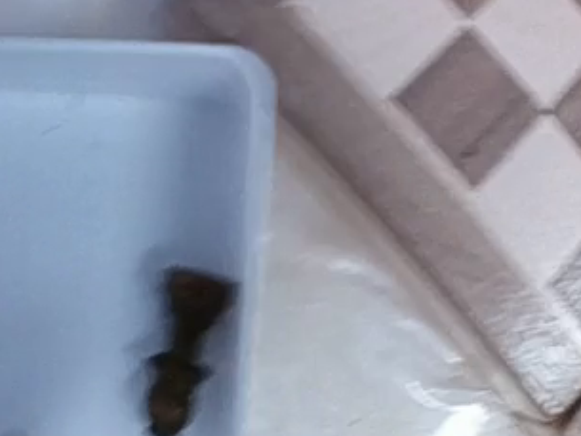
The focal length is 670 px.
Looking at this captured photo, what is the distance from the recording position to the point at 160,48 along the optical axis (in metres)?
0.135

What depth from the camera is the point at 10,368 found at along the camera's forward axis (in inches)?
6.23

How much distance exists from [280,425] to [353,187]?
0.215ft

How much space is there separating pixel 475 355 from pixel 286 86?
8.3 centimetres

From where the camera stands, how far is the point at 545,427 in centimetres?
16.1

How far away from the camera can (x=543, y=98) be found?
163mm

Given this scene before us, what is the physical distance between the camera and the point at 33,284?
0.161m

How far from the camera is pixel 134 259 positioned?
165 millimetres

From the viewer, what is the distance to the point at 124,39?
6.77 inches

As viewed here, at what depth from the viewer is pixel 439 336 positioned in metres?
0.180

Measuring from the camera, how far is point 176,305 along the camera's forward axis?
0.154m

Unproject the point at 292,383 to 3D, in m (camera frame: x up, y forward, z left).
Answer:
(-0.043, 0.173, -0.001)

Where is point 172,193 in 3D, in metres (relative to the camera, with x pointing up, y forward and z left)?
(0.006, 0.168, 0.030)

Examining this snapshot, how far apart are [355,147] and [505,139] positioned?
0.039 m

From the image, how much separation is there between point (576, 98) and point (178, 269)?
0.362 feet

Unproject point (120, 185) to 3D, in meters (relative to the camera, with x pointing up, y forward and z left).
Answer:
(0.008, 0.166, 0.043)

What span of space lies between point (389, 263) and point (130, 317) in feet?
0.226

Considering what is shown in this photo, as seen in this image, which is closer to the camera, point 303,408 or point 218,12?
point 218,12

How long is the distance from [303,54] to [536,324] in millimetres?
86
